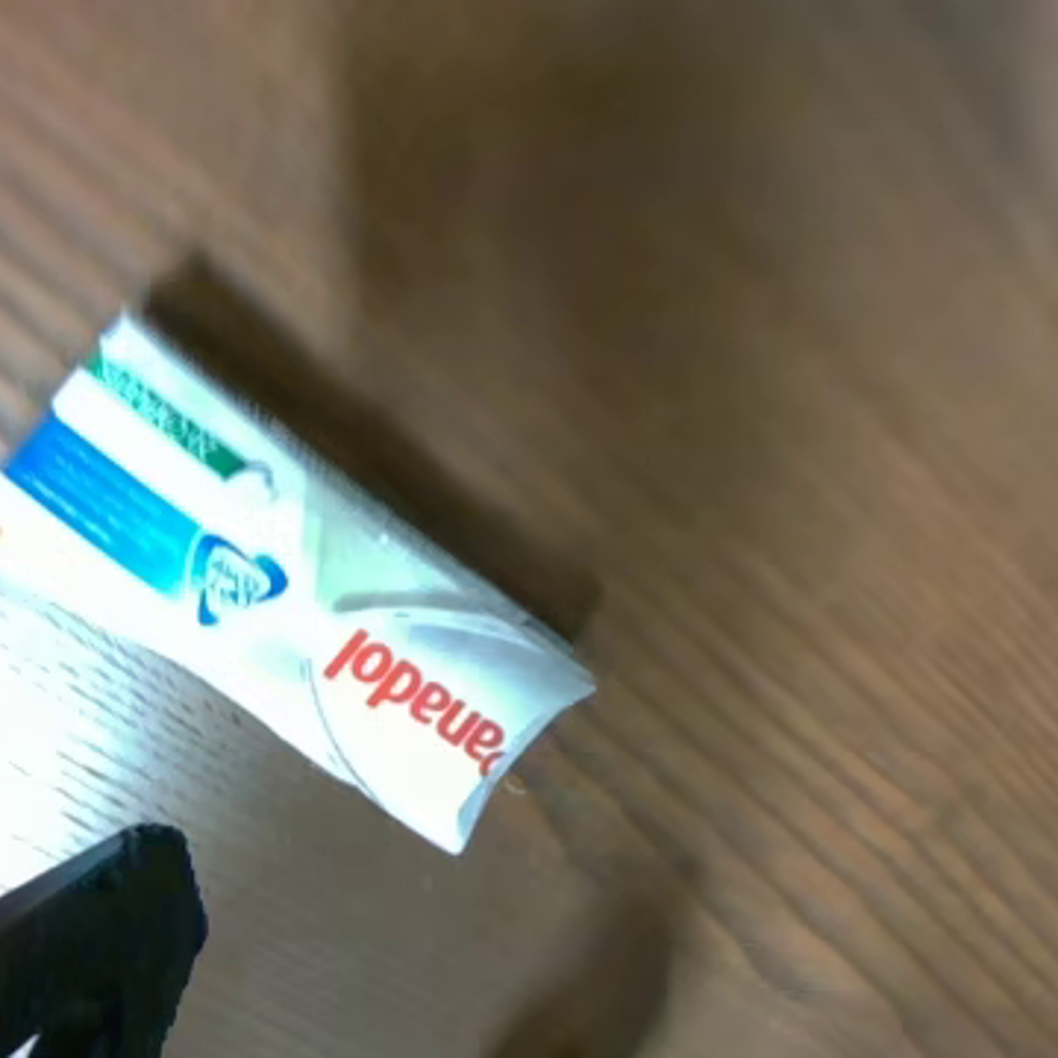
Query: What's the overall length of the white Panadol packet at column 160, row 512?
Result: 11.0 centimeters
